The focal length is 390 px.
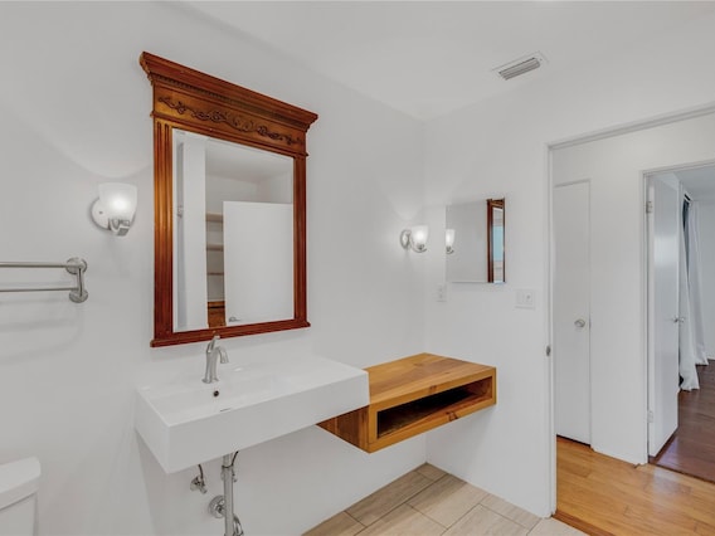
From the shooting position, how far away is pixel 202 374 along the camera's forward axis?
1.69 metres

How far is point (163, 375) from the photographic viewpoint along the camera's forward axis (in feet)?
5.24

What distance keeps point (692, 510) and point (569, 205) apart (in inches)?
80.8

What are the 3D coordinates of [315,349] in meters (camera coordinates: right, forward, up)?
(-0.23, 2.10, -0.44)

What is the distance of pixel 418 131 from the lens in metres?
2.70

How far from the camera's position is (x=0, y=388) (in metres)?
1.28

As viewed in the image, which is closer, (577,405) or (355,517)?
(355,517)

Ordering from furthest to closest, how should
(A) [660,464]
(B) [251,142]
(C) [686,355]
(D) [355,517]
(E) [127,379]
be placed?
(C) [686,355] → (A) [660,464] → (D) [355,517] → (B) [251,142] → (E) [127,379]

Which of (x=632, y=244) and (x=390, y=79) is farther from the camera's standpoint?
(x=632, y=244)

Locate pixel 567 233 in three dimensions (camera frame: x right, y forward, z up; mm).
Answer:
(1658, 3004, 274)

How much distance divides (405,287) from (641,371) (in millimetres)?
1707

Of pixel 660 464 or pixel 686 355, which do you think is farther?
pixel 686 355

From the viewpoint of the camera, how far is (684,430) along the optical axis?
3065mm

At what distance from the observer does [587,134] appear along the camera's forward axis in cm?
196

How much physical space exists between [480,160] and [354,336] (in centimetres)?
135

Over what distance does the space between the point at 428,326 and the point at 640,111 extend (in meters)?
1.70

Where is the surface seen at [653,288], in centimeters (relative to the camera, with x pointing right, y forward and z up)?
(206, 261, -14)

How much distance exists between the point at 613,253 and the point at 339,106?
2.18 m

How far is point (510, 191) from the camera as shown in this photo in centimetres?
226

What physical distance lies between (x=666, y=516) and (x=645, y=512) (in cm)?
10

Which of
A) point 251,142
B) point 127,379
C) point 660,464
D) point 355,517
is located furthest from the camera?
point 660,464

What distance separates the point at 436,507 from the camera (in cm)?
223

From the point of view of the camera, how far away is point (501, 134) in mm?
2302
